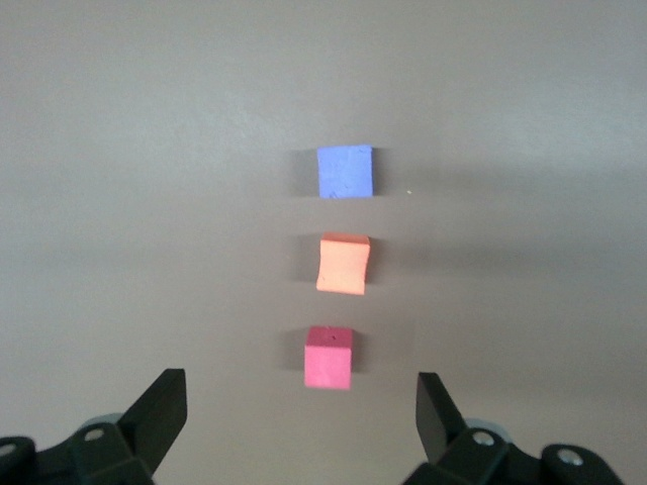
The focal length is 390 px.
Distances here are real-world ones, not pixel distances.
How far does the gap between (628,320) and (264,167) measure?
20.99 inches

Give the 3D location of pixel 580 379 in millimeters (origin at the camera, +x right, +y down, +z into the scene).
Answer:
(361, 189, 552)

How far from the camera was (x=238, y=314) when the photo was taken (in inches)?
22.24

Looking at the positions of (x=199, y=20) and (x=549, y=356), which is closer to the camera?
(x=199, y=20)

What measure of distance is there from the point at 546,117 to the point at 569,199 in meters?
0.108

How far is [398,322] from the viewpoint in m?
0.552

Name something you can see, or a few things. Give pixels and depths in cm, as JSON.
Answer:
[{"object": "orange block", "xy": [343, 264], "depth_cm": 47.6}, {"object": "purple-blue cube", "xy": [345, 173], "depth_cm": 44.9}, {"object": "pinkish-red cube", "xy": [329, 357], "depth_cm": 50.8}]

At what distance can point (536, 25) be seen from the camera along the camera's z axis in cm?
45.5

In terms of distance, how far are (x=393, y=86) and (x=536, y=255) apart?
0.288m

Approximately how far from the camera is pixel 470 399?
1.873ft

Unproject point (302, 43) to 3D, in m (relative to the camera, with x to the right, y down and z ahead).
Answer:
(-0.029, -0.248, 0.476)

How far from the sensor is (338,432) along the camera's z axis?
23.60 inches

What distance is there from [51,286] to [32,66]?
302mm

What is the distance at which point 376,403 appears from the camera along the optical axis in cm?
58.3

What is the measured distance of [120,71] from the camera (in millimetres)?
498

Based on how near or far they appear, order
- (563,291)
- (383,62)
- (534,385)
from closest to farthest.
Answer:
(383,62), (563,291), (534,385)

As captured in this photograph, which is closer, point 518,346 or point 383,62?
point 383,62

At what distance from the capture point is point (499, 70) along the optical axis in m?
0.468
